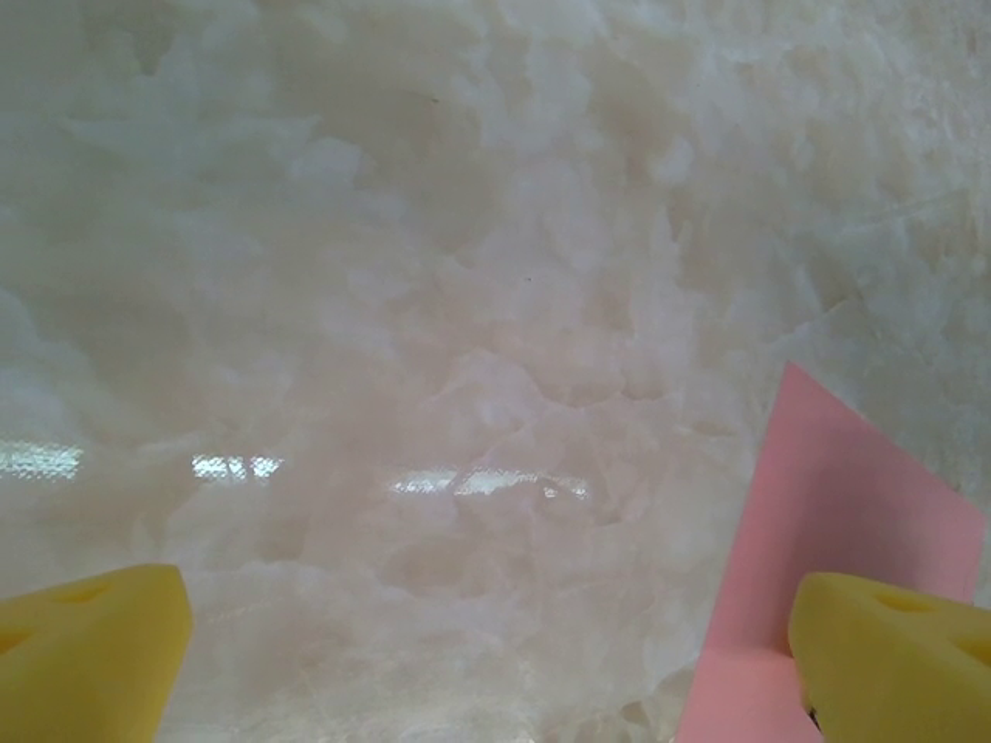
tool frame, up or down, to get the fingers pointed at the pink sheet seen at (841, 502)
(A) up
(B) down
B
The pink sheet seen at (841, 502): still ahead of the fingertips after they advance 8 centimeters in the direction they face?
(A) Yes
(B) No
A
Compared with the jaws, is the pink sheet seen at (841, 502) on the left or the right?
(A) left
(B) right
B
